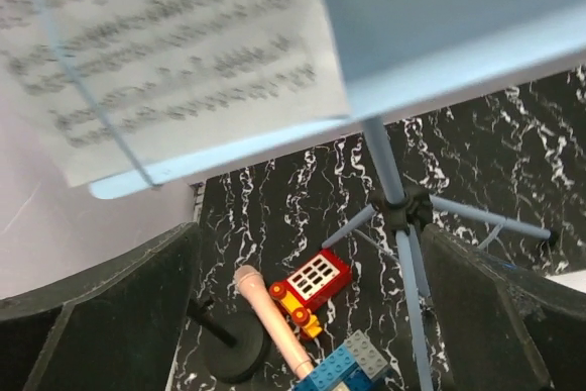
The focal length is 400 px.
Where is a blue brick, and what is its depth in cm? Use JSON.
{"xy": [339, 364], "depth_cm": 55.1}
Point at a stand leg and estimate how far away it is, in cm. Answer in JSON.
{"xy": [414, 273], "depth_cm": 42.0}
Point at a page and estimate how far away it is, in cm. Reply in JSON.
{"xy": [198, 40], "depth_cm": 22.7}
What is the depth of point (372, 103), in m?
0.24
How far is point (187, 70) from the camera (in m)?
0.24
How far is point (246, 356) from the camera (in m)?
0.63
